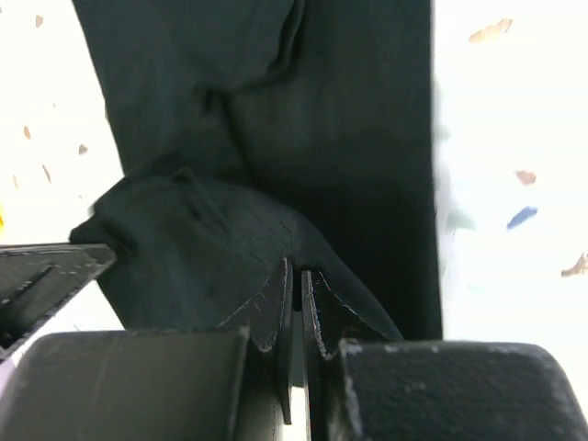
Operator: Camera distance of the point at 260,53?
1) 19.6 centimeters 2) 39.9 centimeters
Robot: 1
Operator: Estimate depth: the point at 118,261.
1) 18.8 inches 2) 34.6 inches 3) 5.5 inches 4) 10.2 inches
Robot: 4
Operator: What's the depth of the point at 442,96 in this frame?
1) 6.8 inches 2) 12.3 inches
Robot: 1
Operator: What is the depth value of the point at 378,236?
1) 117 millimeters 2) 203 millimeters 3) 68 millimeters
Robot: 2
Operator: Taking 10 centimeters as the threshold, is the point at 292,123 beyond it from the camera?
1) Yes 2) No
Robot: 1
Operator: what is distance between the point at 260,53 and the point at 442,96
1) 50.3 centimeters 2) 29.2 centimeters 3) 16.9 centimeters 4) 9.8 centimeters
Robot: 4
